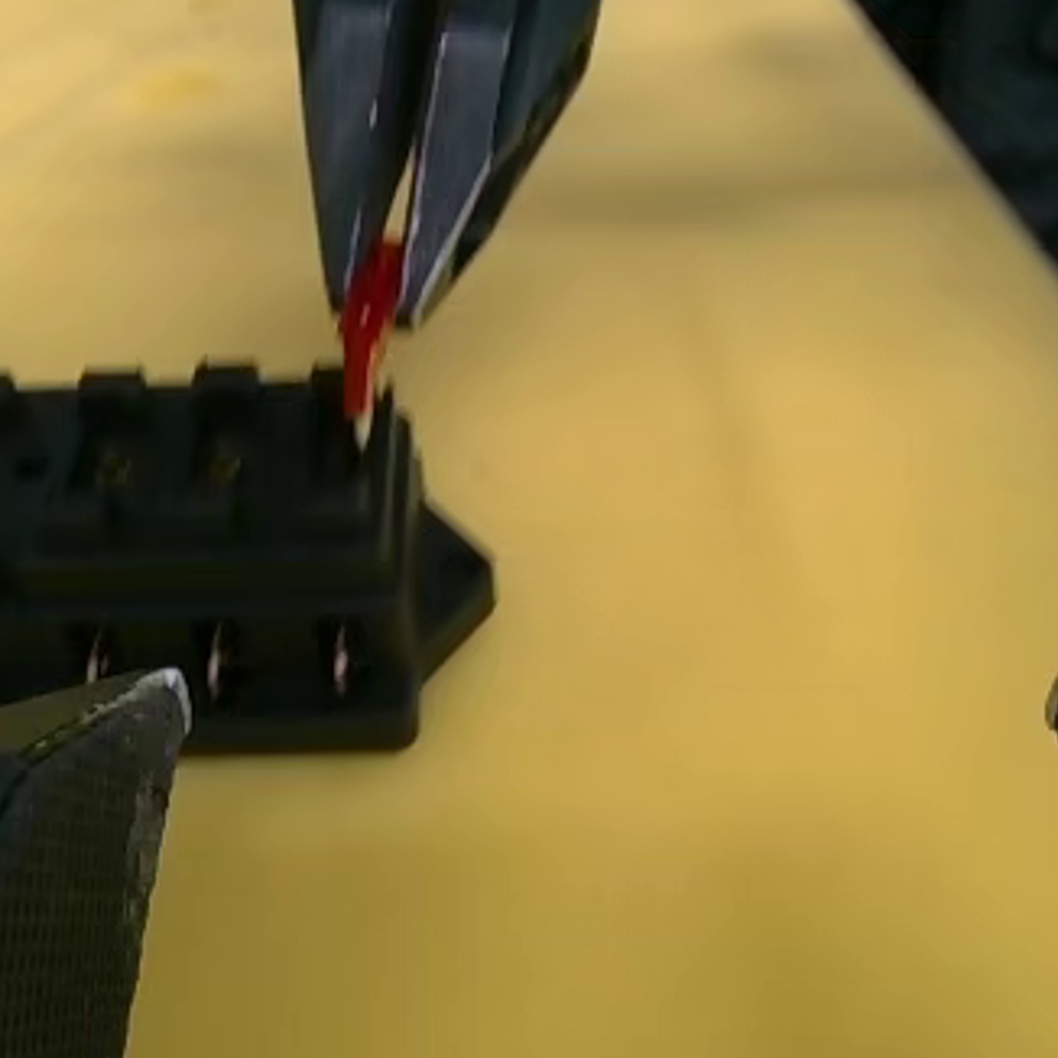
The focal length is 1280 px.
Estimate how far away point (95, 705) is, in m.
0.09
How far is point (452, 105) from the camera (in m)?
0.13
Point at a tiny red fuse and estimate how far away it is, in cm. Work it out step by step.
Location: (374, 290)
Edges: (344, 401), (389, 241)
Span in the image = √((389 − 344)² + (401 − 241)²) = 166 px
Actual span ≈ 1.9 cm
Distance from the camera = focal length × actual span ÷ span in the image = 1280 × 1.9 ÷ 166 = 14.7 cm
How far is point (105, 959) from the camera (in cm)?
8.4
